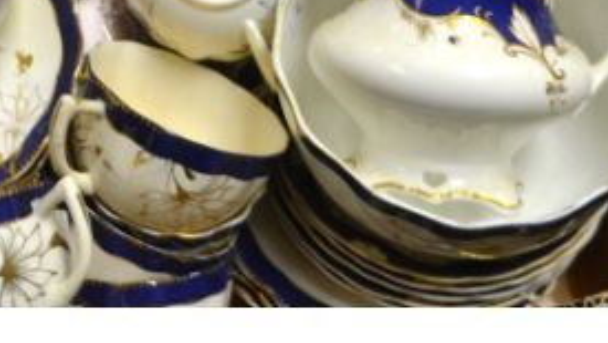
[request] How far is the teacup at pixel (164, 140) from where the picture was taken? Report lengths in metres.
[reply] The teacup at pixel (164, 140) sits about 0.717 metres away.
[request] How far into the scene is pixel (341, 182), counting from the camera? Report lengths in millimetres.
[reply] About 711 millimetres from the camera.
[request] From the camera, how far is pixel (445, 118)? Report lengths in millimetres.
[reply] Pixel (445, 118) sits about 697 millimetres away.
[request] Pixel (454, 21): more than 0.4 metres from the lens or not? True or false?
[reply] True.
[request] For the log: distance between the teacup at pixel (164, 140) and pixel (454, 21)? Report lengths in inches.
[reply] Approximately 5.0 inches.
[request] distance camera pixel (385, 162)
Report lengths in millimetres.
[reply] Approximately 730 millimetres.
